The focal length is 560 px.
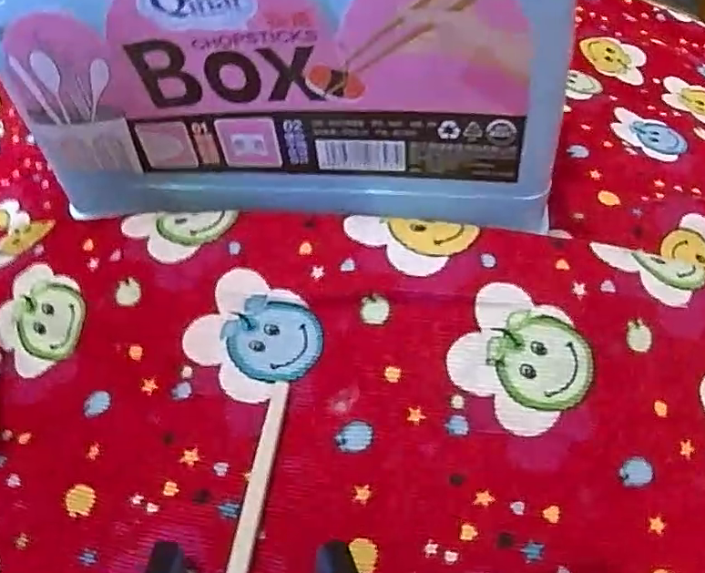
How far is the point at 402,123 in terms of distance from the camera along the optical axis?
156 millimetres

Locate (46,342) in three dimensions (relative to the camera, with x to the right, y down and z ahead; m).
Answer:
(-0.096, 0.014, 0.158)

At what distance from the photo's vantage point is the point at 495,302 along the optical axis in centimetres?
15.0

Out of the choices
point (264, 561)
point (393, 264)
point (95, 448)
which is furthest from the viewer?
point (393, 264)

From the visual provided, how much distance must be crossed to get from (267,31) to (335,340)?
3.38 inches

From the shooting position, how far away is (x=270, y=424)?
0.137 m

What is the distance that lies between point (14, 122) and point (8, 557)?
27.8 centimetres

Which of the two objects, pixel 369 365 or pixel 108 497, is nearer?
pixel 108 497

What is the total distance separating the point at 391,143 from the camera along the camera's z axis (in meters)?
0.162

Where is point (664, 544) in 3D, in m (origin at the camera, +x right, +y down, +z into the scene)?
(0.078, 0.055, 0.109)

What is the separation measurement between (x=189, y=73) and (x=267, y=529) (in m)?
0.125

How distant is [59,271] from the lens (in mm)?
170

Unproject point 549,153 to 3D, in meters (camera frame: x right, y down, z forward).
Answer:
(0.061, -0.043, 0.163)

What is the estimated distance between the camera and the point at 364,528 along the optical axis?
12.0 centimetres

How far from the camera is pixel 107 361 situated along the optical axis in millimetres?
152

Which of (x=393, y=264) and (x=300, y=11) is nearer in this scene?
(x=300, y=11)

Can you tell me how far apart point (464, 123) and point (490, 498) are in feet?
0.329

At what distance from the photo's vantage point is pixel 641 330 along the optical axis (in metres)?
0.141

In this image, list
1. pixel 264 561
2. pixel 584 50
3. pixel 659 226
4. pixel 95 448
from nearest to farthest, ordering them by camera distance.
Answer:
1. pixel 264 561
2. pixel 95 448
3. pixel 659 226
4. pixel 584 50

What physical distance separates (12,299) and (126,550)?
10.0 cm

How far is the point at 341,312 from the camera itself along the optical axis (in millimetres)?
157

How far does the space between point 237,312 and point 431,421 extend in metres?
0.064
